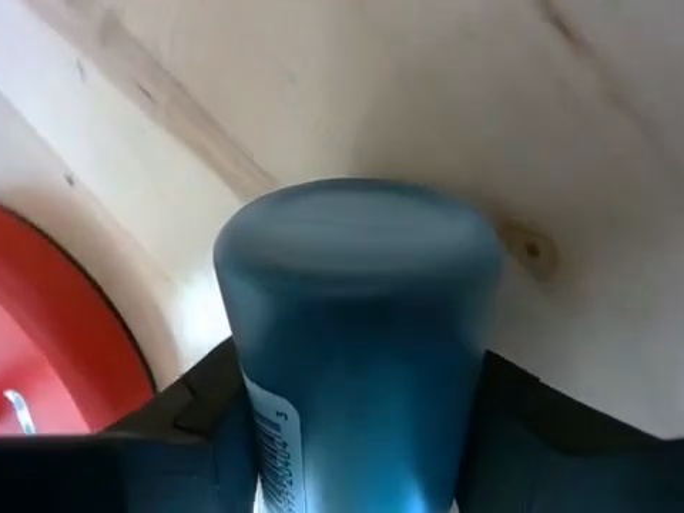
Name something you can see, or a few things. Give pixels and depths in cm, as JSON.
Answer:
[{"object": "dark blue bottle", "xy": [349, 314], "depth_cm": 6.3}]

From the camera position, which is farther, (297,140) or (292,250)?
(297,140)

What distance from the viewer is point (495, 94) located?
0.084 m

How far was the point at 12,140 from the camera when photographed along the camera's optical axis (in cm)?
14.1

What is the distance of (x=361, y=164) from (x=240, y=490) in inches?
2.62

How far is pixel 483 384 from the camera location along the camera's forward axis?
7.7 cm

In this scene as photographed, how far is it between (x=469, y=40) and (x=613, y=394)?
77mm

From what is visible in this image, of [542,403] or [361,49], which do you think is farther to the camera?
[361,49]

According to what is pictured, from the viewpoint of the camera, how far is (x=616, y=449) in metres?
0.051

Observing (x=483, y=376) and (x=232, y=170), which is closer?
(x=483, y=376)

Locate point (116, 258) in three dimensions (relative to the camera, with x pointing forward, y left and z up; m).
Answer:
(0.146, 0.075, -0.001)

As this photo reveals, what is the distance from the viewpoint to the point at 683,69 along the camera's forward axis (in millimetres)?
74

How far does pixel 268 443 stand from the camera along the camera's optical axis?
0.255ft

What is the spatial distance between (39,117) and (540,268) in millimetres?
143

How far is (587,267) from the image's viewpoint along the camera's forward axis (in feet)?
0.300

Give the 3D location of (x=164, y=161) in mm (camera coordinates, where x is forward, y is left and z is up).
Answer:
(120, 48, 25)

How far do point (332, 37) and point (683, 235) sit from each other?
0.236 ft

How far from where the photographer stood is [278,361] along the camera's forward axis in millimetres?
68
